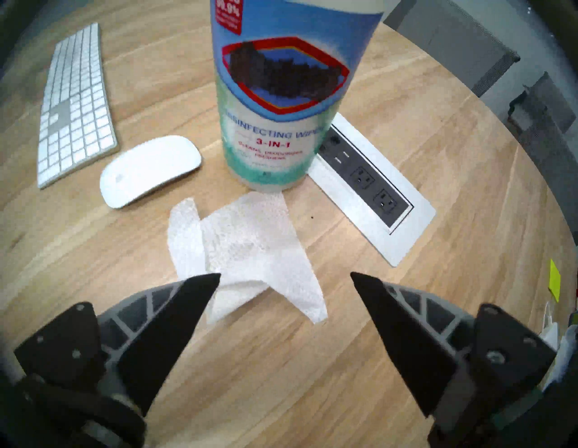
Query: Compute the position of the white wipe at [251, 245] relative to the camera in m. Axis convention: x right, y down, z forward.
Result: [-0.031, 0.024, 0.198]
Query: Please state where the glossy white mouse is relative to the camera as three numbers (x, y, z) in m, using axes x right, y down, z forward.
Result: [-0.134, -0.063, 0.225]
